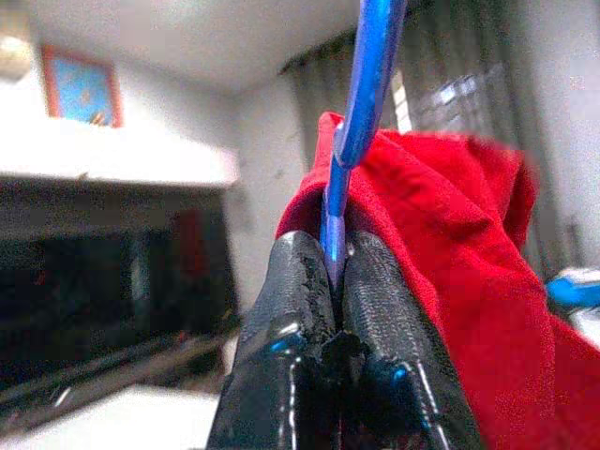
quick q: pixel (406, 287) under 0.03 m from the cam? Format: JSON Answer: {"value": false}
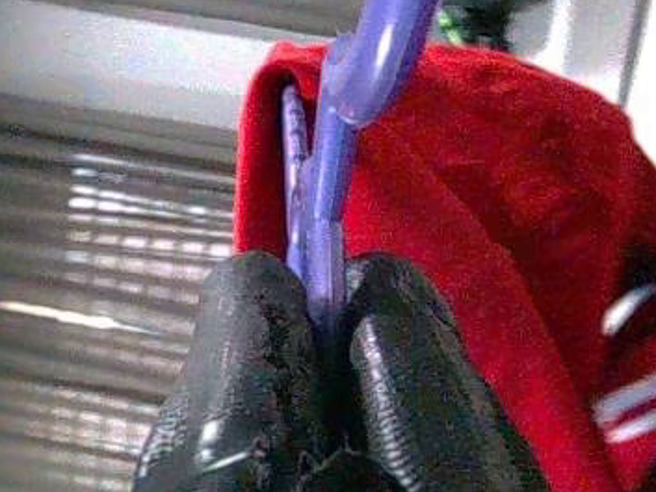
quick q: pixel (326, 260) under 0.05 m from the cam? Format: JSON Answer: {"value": false}
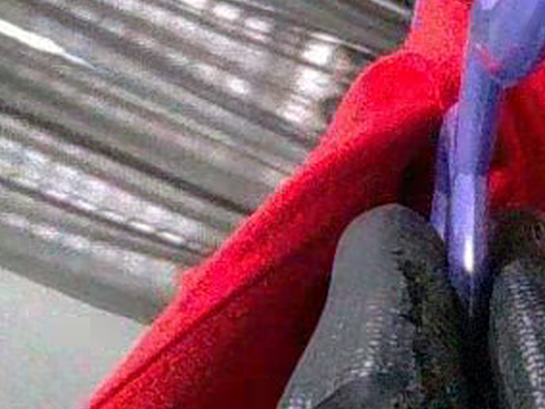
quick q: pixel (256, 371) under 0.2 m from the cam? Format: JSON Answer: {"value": true}
